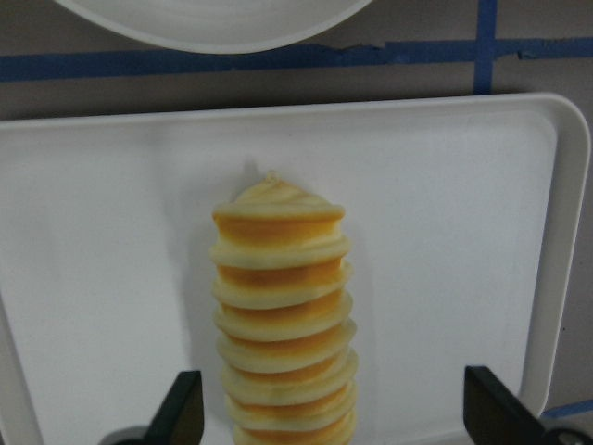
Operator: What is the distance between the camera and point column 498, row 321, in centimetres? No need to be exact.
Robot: About 26 centimetres.
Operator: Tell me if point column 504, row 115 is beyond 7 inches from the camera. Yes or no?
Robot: Yes.
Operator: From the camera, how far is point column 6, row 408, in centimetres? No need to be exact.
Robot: About 21 centimetres.
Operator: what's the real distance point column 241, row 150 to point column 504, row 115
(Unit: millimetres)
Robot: About 134 millimetres.
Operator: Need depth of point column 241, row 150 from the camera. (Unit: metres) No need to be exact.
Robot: About 0.20 metres.
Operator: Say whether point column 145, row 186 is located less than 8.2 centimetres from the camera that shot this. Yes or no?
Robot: No.
